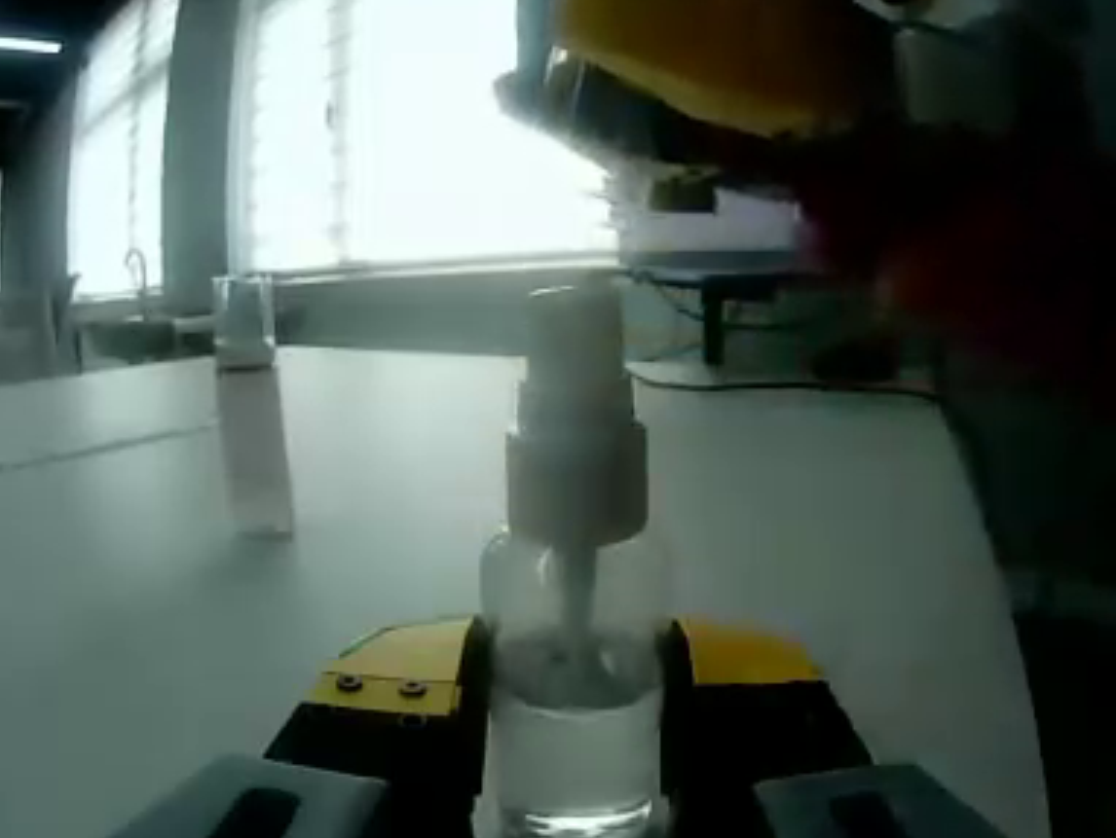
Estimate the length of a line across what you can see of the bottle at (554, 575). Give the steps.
True size ≈ 2.9 cm
Edge pixels: (483, 575), (667, 575)
Apparent size = 667 - 483 = 184 px
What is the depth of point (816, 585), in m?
0.204
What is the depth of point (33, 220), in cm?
358.9
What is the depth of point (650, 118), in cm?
10.9
